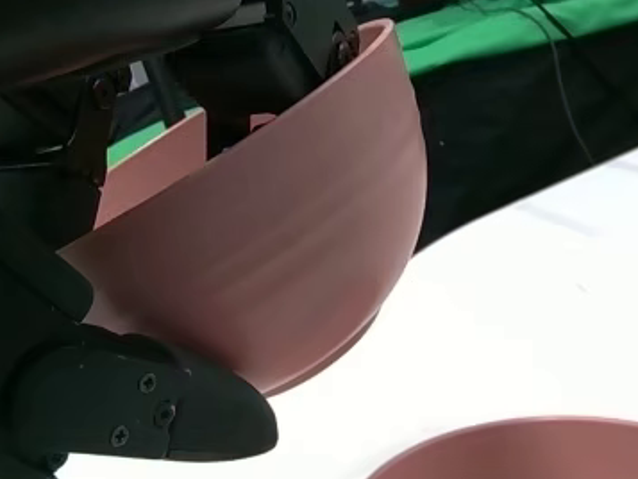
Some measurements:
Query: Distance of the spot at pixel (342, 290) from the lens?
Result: About 139 mm.
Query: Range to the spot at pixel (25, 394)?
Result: About 95 mm.
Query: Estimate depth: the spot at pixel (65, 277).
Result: About 101 mm.
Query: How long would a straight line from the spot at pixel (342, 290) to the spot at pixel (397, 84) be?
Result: About 42 mm.
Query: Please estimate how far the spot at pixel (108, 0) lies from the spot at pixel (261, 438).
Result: About 86 mm.
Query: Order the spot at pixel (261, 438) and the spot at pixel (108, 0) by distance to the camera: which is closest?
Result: The spot at pixel (108, 0).
